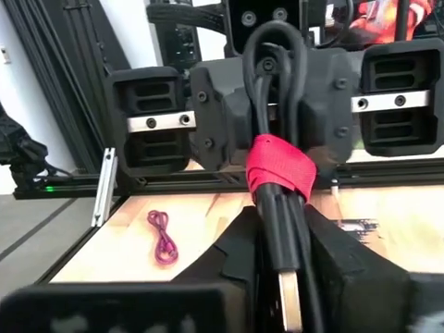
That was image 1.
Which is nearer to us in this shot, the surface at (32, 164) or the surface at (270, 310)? surface at (270, 310)
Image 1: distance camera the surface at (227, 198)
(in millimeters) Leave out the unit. 564
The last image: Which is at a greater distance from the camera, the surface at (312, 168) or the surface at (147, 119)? surface at (147, 119)
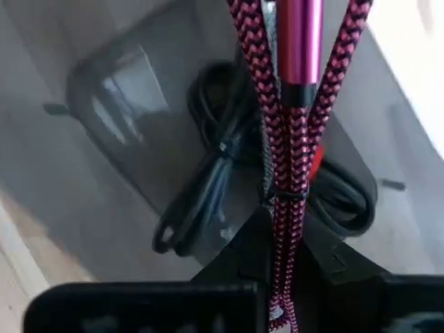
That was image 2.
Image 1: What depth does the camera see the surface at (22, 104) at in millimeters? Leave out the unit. 2545
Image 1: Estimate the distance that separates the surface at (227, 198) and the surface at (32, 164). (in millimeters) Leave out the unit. 442
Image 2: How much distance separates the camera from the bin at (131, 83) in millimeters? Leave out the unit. 160
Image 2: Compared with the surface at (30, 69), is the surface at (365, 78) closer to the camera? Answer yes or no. No.
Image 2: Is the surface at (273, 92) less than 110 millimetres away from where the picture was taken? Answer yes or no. Yes.
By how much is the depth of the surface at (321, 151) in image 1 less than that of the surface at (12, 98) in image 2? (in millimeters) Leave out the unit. 41
